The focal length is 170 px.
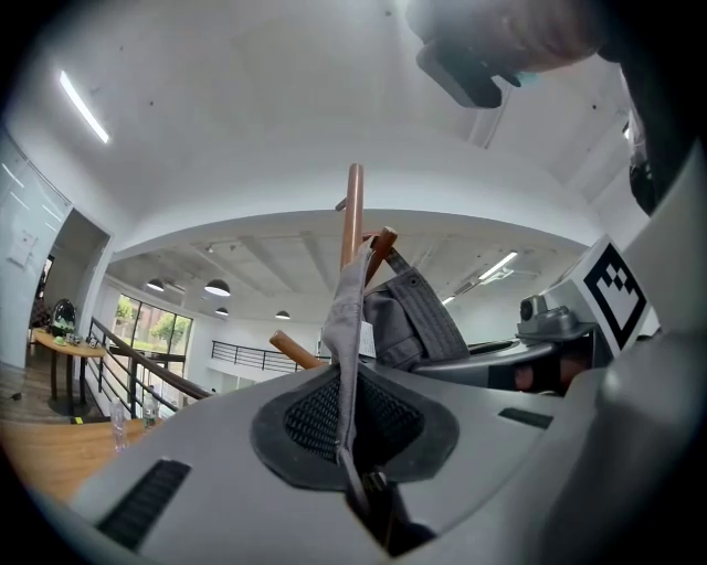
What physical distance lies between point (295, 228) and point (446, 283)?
5351 mm

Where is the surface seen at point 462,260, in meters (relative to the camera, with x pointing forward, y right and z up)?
(3.904, 2.855, 0.559)

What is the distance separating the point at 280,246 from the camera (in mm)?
4141

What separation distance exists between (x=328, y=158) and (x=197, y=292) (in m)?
6.823

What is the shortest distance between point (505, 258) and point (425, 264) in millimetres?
1941

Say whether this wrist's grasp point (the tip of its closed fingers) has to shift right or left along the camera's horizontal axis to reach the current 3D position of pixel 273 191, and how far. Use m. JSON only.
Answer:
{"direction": "left", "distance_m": 0.638}

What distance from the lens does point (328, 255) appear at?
4569mm

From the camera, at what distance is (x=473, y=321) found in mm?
5933

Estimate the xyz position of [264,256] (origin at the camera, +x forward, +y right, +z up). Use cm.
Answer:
(449.3, -256.9, 74.9)

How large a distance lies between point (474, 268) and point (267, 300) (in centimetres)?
811.3

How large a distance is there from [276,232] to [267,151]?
3.591 feet

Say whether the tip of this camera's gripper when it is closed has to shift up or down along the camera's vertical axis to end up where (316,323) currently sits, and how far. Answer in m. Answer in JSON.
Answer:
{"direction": "down", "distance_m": 1.755}

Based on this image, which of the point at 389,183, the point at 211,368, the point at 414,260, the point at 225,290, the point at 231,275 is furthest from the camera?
the point at 211,368

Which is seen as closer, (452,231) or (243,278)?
(452,231)

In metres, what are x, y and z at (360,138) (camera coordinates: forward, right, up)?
(1.373, 0.076, 1.449)

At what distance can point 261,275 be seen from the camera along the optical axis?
5.606 m

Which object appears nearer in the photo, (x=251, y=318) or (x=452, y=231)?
(x=452, y=231)

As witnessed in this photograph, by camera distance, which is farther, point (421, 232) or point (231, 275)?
point (231, 275)

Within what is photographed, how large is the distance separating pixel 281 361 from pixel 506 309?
9.111m

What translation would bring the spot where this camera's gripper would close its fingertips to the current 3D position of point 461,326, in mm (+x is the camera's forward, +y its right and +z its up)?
(6328, 4709, -1867)

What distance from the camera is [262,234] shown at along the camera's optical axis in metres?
1.285

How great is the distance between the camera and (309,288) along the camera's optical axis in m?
6.703

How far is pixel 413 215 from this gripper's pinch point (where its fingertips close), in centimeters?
112.5

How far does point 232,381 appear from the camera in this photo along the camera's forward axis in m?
6.518

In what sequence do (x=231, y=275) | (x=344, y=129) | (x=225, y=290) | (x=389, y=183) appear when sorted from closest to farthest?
(x=389, y=183)
(x=344, y=129)
(x=225, y=290)
(x=231, y=275)

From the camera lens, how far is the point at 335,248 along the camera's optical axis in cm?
427.6

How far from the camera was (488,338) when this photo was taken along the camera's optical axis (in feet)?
17.096
